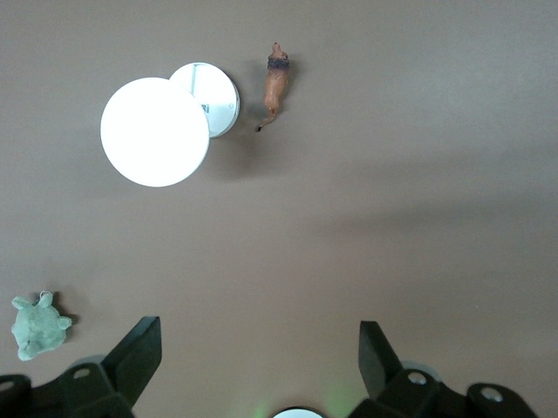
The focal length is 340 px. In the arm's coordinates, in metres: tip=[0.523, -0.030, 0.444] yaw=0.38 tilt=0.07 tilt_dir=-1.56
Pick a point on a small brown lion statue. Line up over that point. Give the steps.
Small brown lion statue: at (276, 83)
Where the gripper would land: (282, 209)
Gap right in the image ~ -0.002 m
Gap up in the image ~ 0.203 m
Image right, in the arm's axes = (cos(yaw), sin(yaw)) = (cos(0.38), sin(0.38)) = (0.929, 0.371)
Image up, in the arm's axes = (-sin(yaw), cos(yaw)) = (-0.371, 0.929)
Move = gap right * image right + gap up * image up = -0.002 * (0.929, 0.371) + 0.203 * (-0.371, 0.929) = (-0.077, 0.188) m
Target = tip + move = (0.523, -0.030) + (-0.077, 0.188) = (0.446, 0.158) m
Length of the move = sqrt((-0.077)**2 + 0.188**2) = 0.203 m
Lined up before moving (within 0.02 m)? 0.203 >= 0.02, so no
